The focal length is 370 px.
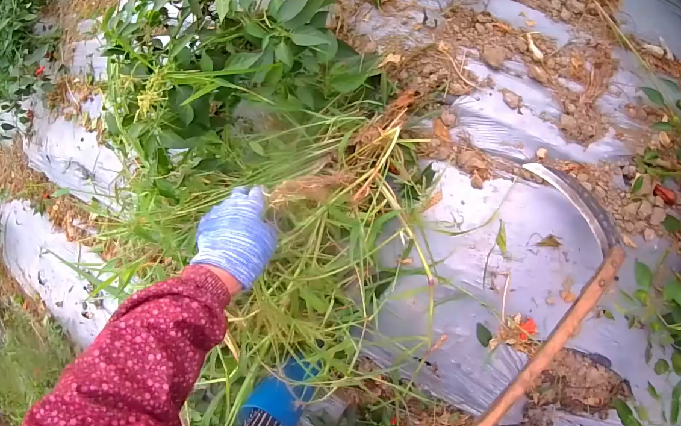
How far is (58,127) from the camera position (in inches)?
36.90

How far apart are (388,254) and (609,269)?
35.8 centimetres

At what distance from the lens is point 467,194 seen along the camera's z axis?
0.579 m

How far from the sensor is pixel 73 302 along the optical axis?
0.954 metres

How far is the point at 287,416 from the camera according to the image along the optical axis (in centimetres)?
61.2

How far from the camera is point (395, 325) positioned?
23.56 inches

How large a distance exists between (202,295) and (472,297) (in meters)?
0.415

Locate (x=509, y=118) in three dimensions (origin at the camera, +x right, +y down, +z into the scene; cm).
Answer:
(27.4, -15.6, 53.9)

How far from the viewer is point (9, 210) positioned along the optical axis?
1.186m

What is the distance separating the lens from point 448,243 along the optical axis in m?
0.587

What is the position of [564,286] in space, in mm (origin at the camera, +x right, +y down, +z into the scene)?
(370, 106, 516)

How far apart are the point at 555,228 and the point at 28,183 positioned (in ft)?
5.916

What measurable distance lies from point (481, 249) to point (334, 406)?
17.72 inches

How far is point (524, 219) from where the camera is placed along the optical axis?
1.782 ft

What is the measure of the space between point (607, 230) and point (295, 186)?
17.11 inches

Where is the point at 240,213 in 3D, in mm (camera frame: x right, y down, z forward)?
(-104, 0, 378)

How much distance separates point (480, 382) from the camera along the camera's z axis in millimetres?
591
